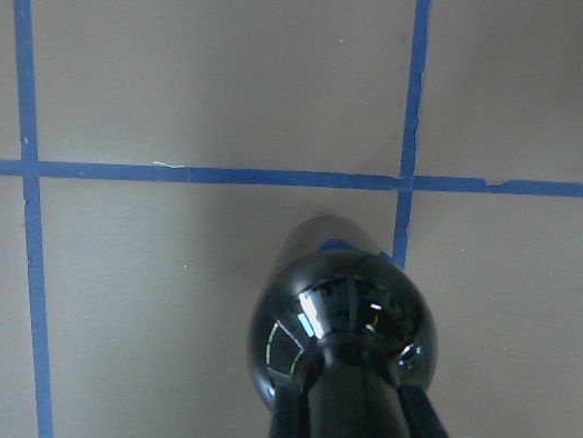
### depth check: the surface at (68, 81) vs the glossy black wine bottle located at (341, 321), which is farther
the surface at (68, 81)

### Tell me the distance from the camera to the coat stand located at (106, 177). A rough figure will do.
not in the image

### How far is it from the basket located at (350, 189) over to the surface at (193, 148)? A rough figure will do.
no basket in this image

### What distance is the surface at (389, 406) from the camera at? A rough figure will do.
~14 cm

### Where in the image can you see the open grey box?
not visible

